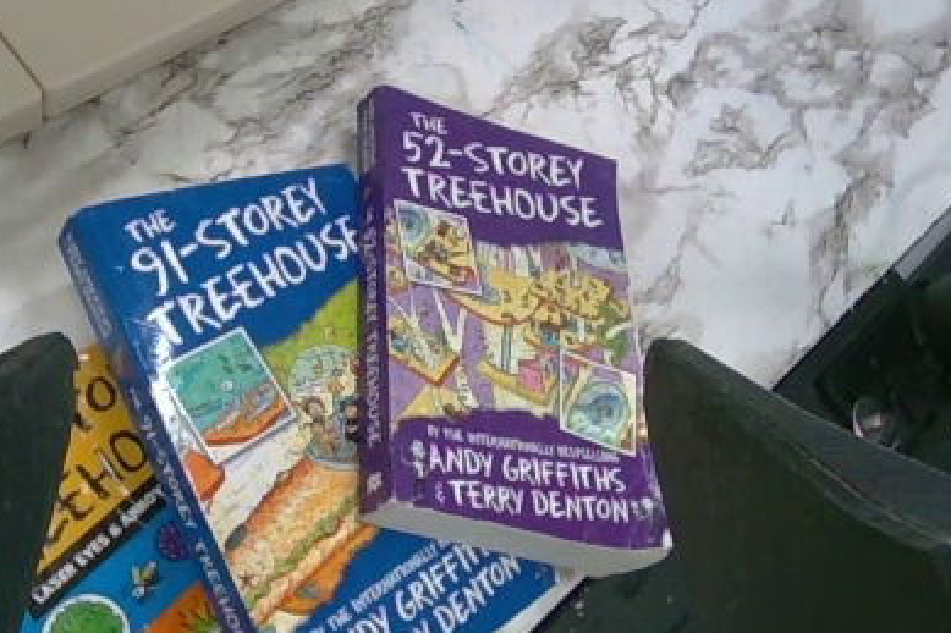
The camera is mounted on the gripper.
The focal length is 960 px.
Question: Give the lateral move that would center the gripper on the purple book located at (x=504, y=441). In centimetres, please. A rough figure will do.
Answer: 5 cm right

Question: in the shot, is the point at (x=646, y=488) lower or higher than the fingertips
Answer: lower

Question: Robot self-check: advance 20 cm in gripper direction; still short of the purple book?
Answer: no

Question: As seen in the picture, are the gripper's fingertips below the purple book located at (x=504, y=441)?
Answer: no

